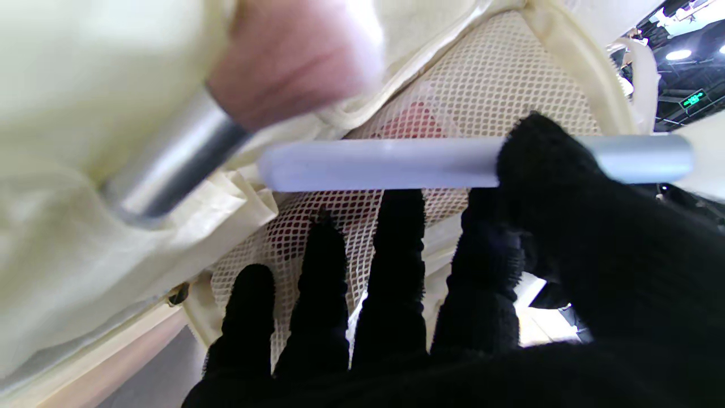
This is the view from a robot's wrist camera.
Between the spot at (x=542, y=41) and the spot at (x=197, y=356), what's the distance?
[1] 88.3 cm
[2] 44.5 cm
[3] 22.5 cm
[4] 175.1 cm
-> 2
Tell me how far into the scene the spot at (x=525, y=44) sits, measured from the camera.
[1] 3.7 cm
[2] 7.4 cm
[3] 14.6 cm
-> 3
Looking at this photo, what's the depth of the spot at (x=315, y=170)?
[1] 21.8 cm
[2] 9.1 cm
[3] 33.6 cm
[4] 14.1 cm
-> 2
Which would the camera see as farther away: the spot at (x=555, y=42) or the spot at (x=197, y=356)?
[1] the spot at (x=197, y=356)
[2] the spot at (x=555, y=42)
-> 1
